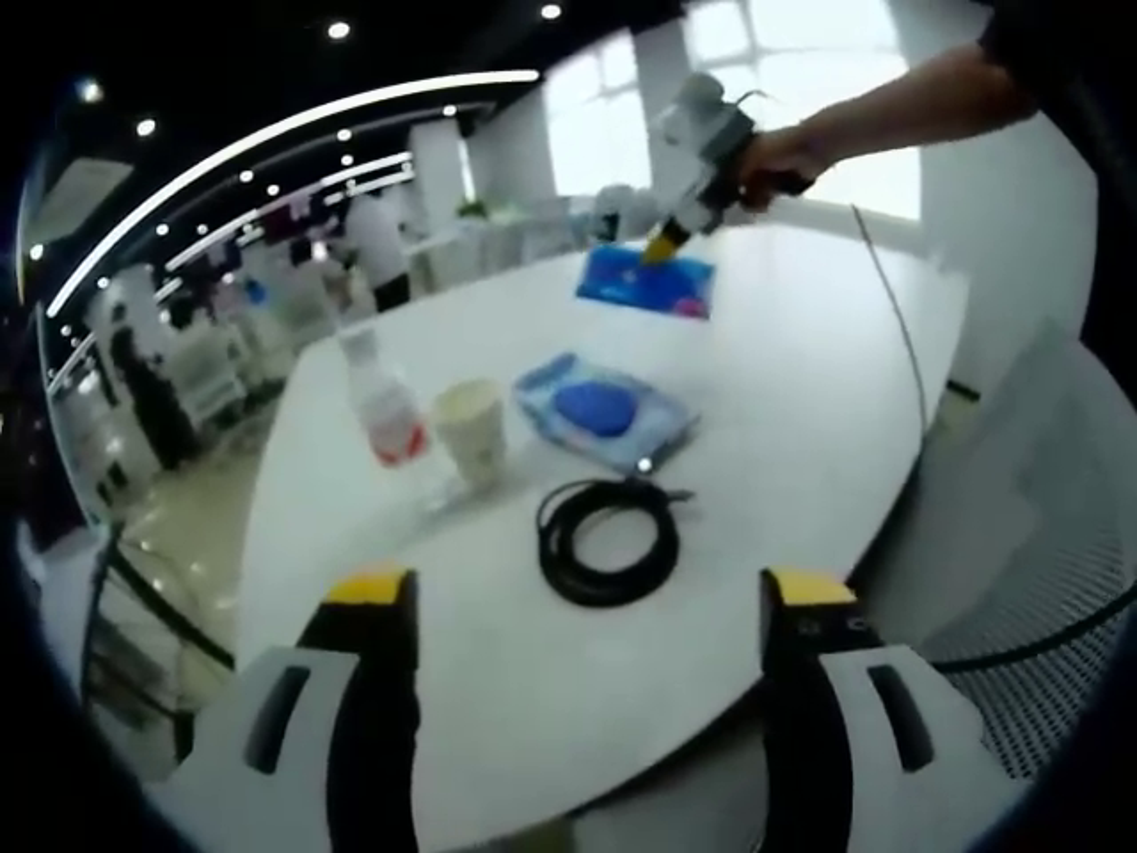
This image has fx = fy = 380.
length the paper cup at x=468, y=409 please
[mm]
approx. 99mm
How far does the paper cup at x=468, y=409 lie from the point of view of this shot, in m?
approx. 0.307m
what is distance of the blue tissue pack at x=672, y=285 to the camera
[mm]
approx. 345mm
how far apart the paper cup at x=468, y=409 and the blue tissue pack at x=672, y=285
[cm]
approx. 22.3cm
